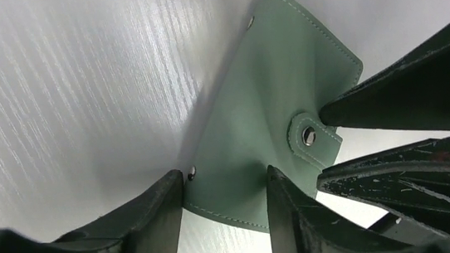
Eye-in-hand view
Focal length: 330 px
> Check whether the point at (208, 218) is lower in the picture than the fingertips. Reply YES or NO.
YES
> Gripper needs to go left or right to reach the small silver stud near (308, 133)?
right
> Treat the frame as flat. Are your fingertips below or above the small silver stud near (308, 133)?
below
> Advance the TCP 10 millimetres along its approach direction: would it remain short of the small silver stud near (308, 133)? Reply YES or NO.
YES
